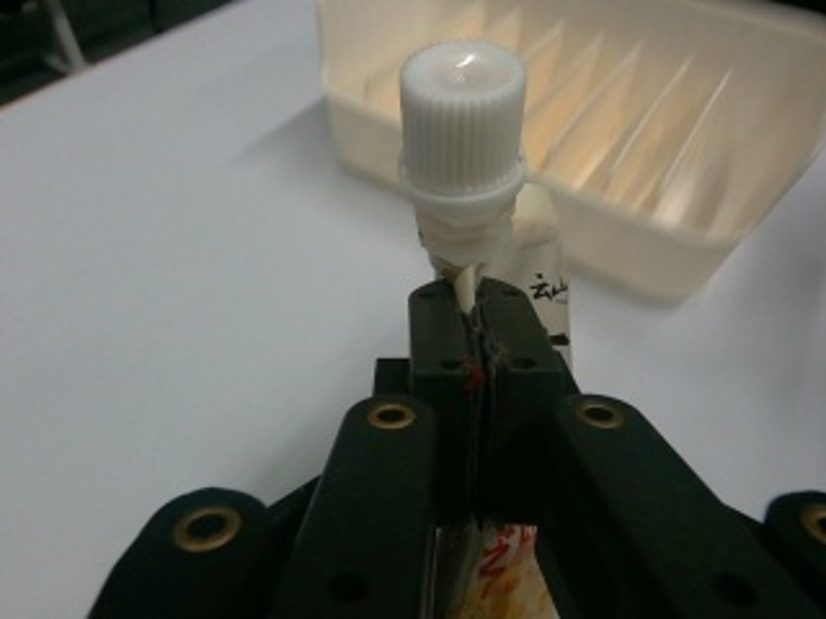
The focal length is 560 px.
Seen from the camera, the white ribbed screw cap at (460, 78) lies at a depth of three inches.
